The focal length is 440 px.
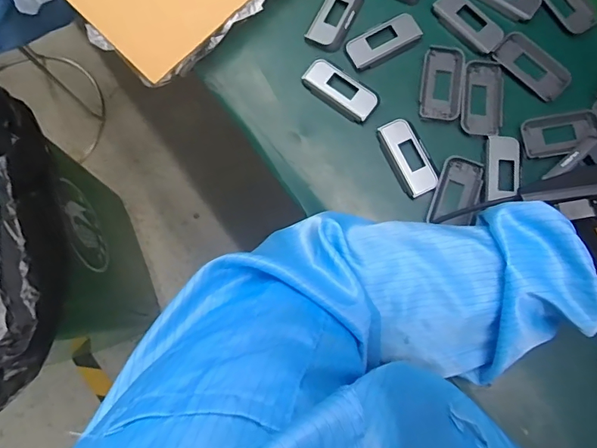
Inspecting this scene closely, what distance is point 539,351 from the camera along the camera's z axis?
405mm

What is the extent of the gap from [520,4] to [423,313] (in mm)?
333

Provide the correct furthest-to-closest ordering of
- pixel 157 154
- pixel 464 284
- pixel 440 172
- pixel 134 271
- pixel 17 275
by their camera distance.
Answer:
pixel 157 154
pixel 134 271
pixel 17 275
pixel 440 172
pixel 464 284

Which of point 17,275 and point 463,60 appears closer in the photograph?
point 463,60

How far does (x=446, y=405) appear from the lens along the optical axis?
0.26 metres

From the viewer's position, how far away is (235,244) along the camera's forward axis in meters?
1.16

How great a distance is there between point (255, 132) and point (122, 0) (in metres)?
0.18

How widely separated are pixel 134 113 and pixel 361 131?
0.98 meters

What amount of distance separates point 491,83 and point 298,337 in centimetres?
32.5

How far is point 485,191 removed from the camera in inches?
15.83

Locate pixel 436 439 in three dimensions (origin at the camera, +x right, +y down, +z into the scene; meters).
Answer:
(0.076, 0.118, 0.240)

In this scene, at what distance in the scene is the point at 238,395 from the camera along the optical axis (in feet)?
0.63

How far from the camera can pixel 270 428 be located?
0.18m

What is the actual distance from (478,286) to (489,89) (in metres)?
0.21

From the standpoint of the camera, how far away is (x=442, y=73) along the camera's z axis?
42.9 centimetres

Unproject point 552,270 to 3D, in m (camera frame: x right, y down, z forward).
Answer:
(0.183, 0.033, 0.309)

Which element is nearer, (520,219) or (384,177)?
(520,219)

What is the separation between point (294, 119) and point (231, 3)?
4.97 inches

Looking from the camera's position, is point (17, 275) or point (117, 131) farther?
point (117, 131)

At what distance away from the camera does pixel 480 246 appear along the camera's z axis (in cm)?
32.8

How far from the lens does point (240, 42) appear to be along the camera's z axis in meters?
0.45

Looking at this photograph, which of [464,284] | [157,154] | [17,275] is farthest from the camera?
[157,154]

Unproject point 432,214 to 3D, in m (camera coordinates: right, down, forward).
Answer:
(0.125, -0.009, 0.405)
